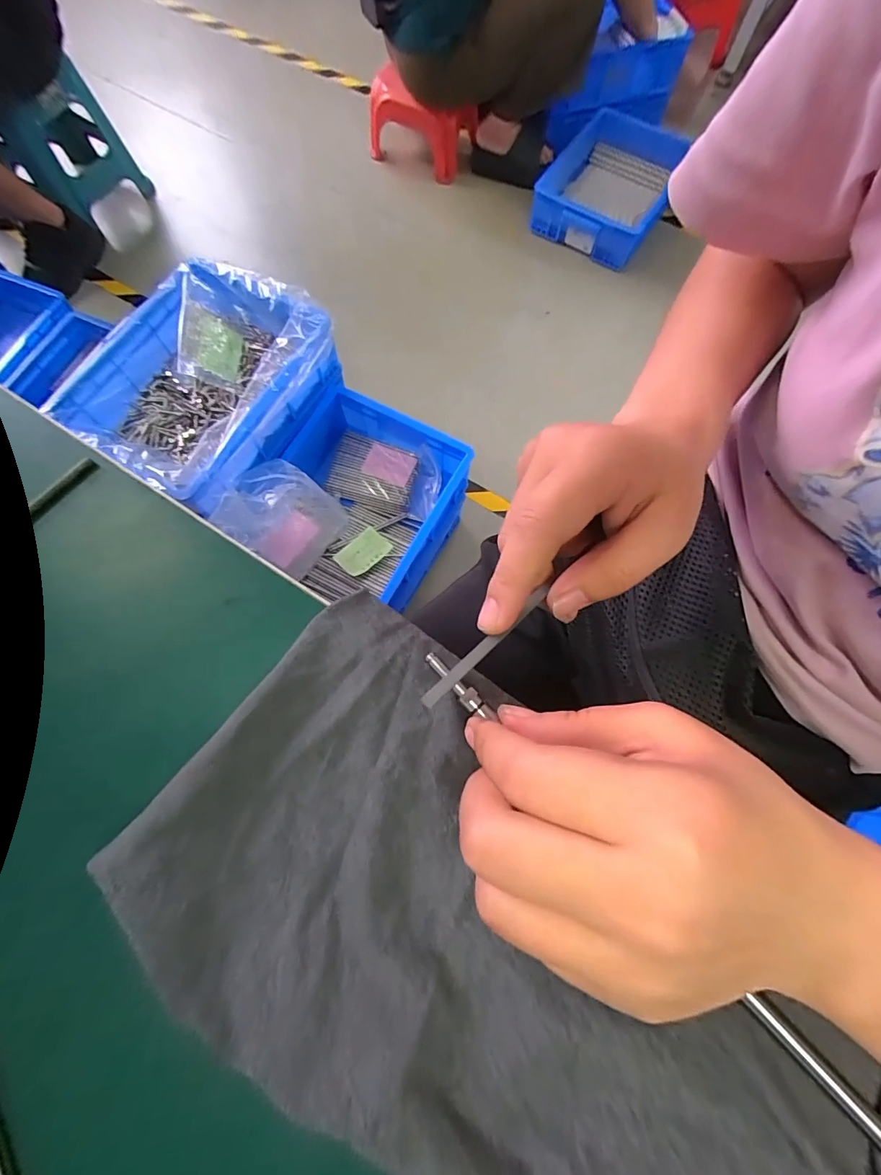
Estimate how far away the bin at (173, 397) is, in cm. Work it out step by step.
Edges: (114, 461), (295, 288)
Real size: about 42.9 cm
Size in the image = sqrt((295 - 114)^2 + (461 - 288)^2) = 250 px
Focal length: about 450 px
Distance = focal length * real size / size in the image = 450 * 42.9 / 250 = 77.2 cm
